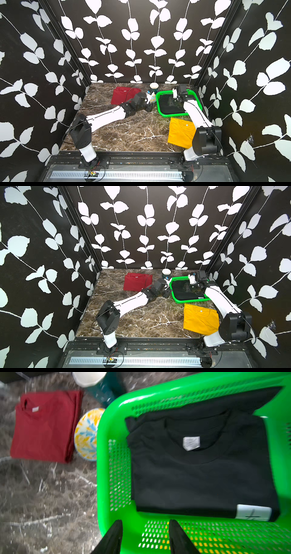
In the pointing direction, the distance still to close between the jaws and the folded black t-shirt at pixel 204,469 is 12.0 cm.
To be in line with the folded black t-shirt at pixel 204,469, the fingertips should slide 12.2 cm right.
